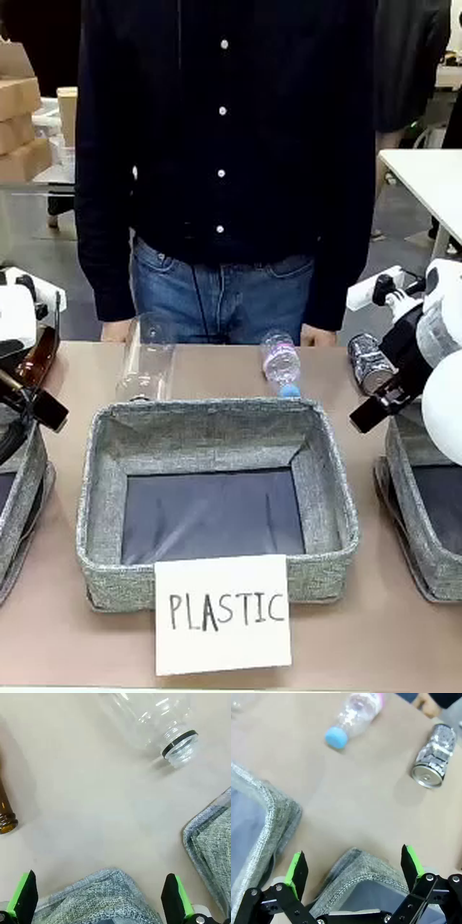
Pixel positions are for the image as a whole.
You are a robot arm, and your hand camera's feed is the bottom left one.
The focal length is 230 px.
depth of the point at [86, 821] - 24.3 cm
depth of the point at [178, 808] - 24.4 cm
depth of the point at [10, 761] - 25.6 cm
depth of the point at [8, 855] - 23.8 cm
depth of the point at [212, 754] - 25.2 cm
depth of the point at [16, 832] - 24.2 cm
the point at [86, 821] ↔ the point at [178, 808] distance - 9.9 cm
